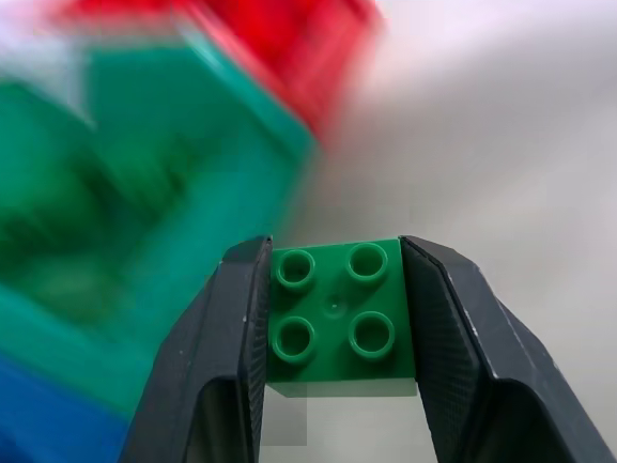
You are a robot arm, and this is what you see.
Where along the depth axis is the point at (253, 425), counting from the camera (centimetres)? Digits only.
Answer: 6.1
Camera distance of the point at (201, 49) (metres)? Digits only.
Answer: 0.157
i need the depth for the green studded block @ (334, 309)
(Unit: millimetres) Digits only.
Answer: 86
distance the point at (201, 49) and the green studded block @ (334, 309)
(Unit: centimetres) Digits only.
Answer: 12.0
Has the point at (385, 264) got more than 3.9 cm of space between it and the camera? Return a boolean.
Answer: True
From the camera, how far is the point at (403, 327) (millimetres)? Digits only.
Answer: 81
